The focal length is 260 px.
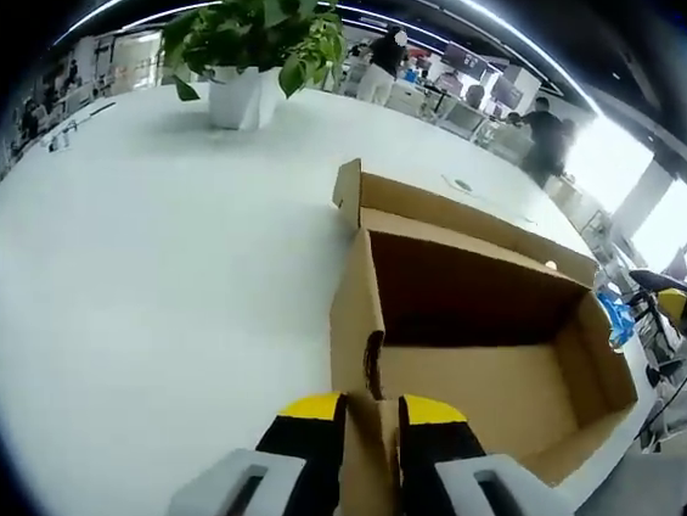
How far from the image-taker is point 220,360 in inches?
6.08

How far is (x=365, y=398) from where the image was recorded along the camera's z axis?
9.6cm

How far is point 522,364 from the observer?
18.9 centimetres

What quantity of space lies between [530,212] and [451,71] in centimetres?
304.9

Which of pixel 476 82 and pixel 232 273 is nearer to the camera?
pixel 232 273

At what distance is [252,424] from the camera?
131mm

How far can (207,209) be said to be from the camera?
25.2cm

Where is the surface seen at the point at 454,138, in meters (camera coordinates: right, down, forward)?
(0.415, -0.477, 0.854)

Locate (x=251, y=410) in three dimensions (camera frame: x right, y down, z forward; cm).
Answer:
(-6.3, 9.6, 13.7)

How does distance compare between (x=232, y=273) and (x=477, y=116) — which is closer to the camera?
(x=232, y=273)

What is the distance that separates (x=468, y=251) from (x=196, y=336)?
20.0cm

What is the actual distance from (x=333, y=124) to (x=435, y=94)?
3155 mm

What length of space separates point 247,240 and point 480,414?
0.837ft

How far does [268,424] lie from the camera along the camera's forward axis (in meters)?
0.134

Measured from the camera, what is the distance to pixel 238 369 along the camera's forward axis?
6.08 inches

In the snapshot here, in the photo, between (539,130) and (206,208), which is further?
(539,130)

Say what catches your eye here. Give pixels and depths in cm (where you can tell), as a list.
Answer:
- white bench (155, 264): 18.9 cm
- potted plant (257, 46)

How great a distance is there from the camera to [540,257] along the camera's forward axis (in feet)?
0.927
